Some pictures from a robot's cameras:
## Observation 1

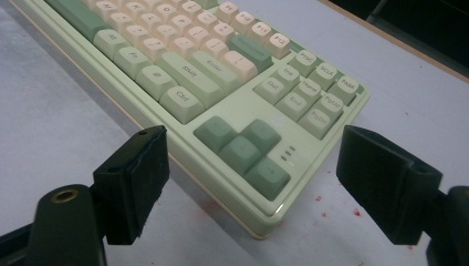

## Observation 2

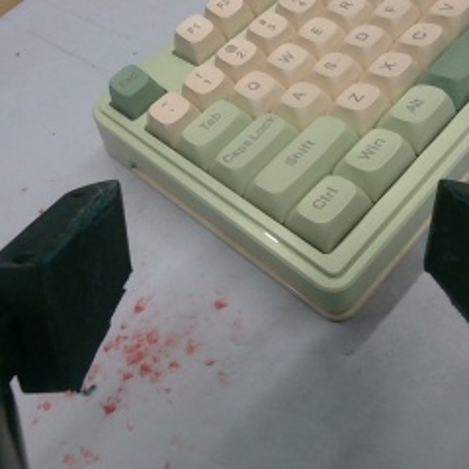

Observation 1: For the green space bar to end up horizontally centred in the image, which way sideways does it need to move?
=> right
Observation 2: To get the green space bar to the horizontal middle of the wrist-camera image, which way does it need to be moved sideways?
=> left
